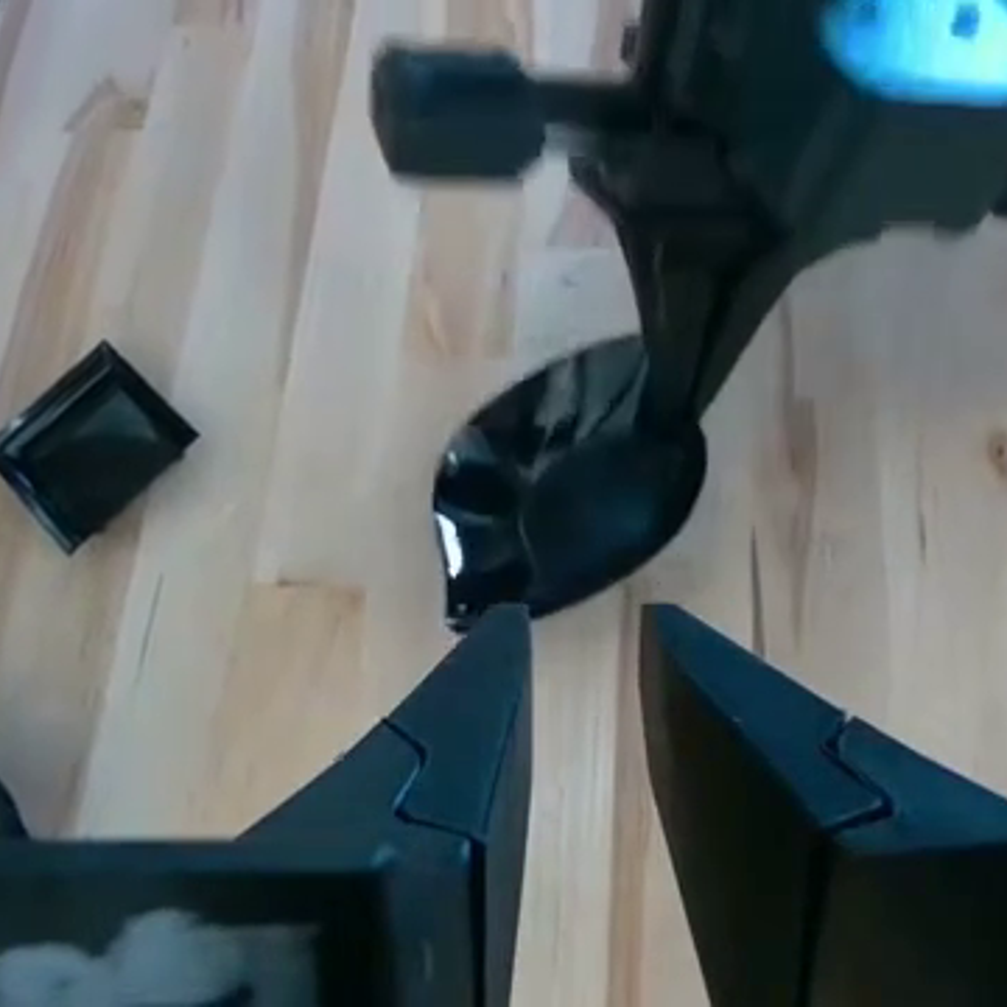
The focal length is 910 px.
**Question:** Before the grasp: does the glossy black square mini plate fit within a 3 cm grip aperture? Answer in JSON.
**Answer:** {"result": false}

